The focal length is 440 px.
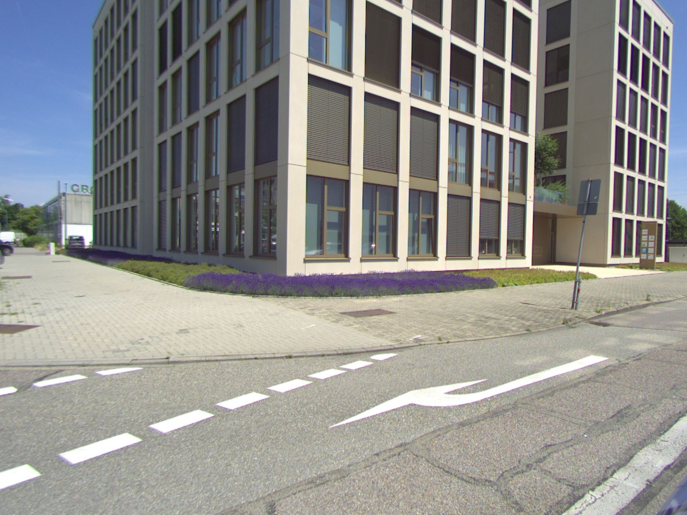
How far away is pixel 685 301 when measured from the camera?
14083 millimetres

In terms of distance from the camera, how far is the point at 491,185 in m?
27.5

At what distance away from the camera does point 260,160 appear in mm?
17176

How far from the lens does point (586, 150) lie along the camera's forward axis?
3443cm

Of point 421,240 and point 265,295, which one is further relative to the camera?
point 421,240

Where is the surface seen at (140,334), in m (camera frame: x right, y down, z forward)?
(-3.48, 1.28, 7.59)

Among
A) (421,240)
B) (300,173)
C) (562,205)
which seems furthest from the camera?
(562,205)

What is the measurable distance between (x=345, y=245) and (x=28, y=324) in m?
11.0

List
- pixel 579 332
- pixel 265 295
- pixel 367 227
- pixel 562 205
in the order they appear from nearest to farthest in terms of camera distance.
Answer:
pixel 579 332
pixel 265 295
pixel 367 227
pixel 562 205

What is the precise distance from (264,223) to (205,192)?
5720 millimetres

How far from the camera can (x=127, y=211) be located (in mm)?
34195

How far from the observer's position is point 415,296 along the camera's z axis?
13094 millimetres

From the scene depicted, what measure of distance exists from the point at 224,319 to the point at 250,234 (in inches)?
355

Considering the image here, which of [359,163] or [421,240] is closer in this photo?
[359,163]

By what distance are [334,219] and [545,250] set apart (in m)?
24.4

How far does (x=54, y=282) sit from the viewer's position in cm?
1487

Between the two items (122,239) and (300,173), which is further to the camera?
(122,239)

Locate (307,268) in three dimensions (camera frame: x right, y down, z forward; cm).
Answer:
(-132, 41, 1595)

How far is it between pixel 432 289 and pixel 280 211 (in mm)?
6017

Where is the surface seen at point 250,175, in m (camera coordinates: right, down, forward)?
(-3.72, -3.17, 17.60)

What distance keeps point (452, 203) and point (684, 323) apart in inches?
494

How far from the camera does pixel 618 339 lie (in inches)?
312

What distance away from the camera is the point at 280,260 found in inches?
622
